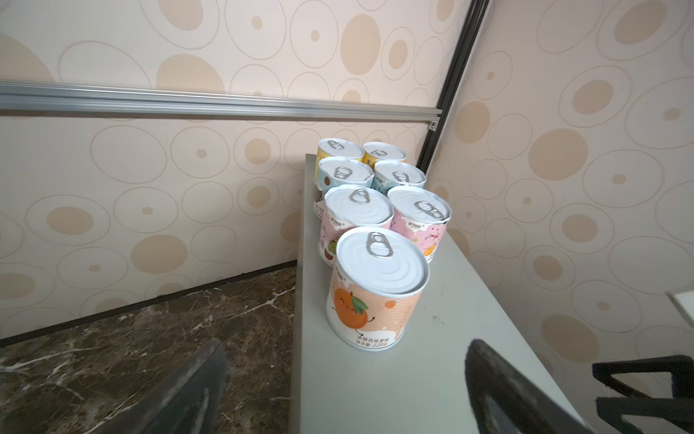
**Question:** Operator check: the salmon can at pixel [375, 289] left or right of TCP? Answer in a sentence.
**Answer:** Relative to the end effector, the salmon can at pixel [375, 289] falls on the right.

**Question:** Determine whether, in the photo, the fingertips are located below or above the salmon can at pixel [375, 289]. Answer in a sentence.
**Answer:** The fingertips appear below the salmon can at pixel [375, 289] in the photo.

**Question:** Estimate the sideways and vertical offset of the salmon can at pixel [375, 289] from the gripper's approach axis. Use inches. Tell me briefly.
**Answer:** You'd move 0.9 inches right and 1.2 inches down.

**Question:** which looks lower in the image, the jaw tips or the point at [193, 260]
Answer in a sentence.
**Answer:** In the image, the jaw tips appear lower than the point at [193, 260].

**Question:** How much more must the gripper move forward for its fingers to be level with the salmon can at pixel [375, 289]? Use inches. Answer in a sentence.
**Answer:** Along where the gripper points, the separation between its tips and the salmon can at pixel [375, 289] is 2.7 inches.

